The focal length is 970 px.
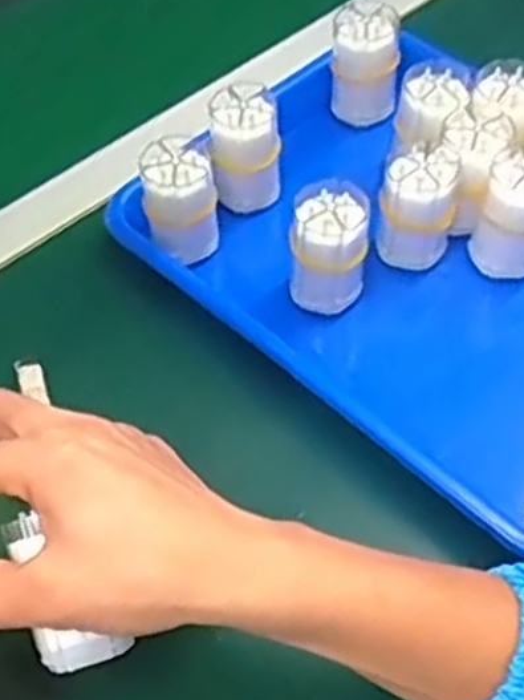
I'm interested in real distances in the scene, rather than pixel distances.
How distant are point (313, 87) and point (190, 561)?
399mm

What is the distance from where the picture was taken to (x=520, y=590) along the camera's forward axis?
0.357m

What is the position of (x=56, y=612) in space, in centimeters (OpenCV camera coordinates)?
(-7.3, 9.3, 33.0)

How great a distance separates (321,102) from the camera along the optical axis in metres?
0.652

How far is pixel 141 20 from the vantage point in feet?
6.590

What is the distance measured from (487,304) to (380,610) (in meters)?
0.278

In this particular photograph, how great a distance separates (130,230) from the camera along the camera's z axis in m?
0.559

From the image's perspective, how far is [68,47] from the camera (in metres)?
2.084

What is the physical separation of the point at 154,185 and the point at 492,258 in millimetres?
189

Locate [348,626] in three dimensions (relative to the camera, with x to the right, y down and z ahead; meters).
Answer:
(0.031, 0.099, 0.338)

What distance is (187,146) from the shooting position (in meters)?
0.544

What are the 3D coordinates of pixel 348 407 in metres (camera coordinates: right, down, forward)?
(0.042, 0.029, 0.475)

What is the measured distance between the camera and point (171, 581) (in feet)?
1.088

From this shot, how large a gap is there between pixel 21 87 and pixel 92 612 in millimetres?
1993

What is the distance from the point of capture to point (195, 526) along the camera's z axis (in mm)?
344

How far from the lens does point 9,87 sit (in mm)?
2162
